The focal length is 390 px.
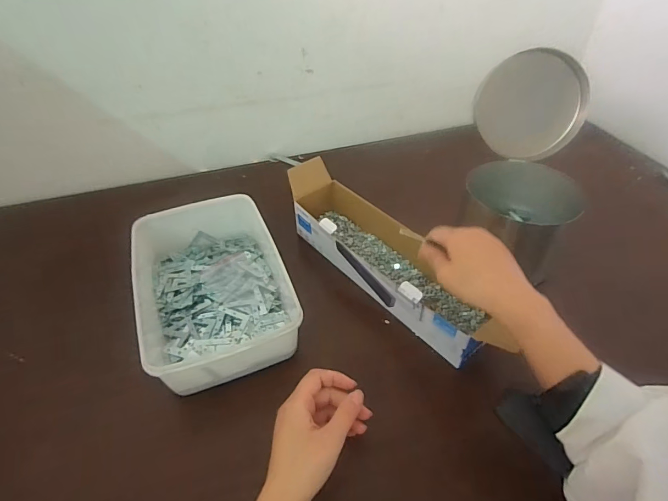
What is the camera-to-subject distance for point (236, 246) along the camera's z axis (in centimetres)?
61.1

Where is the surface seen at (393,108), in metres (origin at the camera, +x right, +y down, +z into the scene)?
(0.133, -0.321, 0.890)

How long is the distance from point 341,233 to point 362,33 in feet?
1.342

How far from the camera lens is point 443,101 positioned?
2.967 ft

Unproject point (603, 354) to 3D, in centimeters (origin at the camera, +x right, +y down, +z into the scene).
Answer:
(46.7, 18.0, 68.3)

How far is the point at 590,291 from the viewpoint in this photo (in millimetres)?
706

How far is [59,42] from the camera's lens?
62.8cm

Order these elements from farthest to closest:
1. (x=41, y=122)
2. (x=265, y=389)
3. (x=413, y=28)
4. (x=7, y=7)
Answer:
(x=413, y=28) > (x=41, y=122) > (x=7, y=7) > (x=265, y=389)

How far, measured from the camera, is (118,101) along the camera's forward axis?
702mm

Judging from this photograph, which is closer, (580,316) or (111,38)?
(111,38)

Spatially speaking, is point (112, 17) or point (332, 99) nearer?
point (112, 17)

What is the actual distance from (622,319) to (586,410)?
18.22 inches

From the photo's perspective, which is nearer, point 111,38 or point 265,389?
point 265,389

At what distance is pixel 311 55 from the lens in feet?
2.464

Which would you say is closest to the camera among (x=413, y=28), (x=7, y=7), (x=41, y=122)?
(x=7, y=7)

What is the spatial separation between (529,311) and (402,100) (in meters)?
0.648

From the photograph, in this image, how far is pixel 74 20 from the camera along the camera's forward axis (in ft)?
2.015

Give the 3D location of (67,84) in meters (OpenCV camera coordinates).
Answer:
(-0.452, -0.281, 0.669)

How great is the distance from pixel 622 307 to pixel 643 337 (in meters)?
0.054

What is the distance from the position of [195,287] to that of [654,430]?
50.3 centimetres

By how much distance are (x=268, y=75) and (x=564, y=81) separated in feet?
1.647

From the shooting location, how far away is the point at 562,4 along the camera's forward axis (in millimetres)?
827

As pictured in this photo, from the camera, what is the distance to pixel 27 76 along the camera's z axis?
25.64 inches
